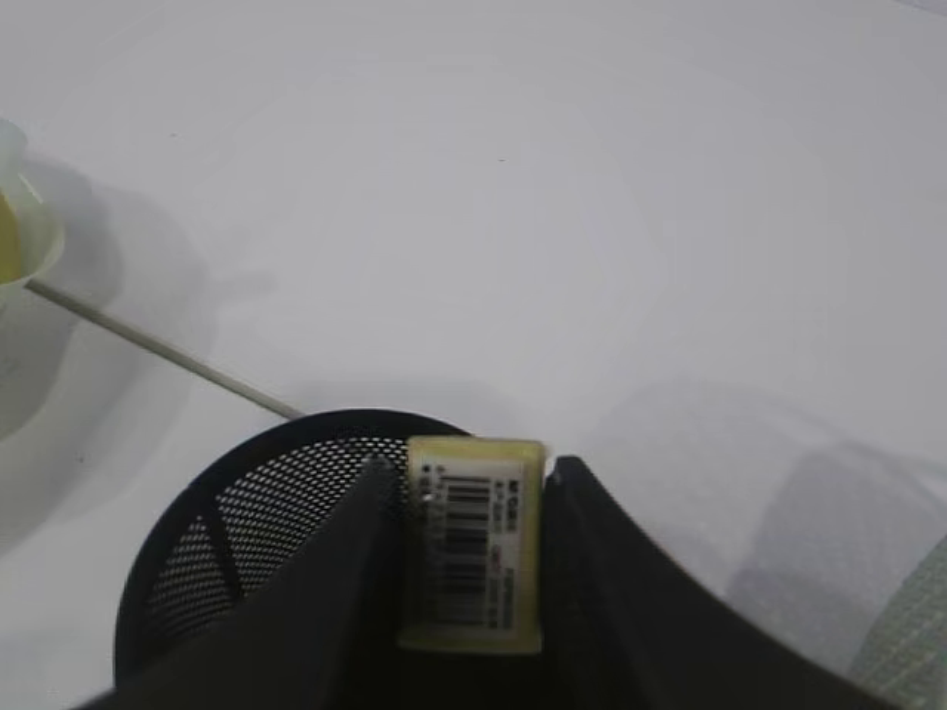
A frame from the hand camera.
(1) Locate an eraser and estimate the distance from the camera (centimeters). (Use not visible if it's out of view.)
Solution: (471, 543), 10.8 cm
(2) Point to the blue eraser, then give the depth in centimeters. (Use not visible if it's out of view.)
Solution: not visible
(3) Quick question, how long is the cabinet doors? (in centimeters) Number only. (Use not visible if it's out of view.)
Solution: not visible
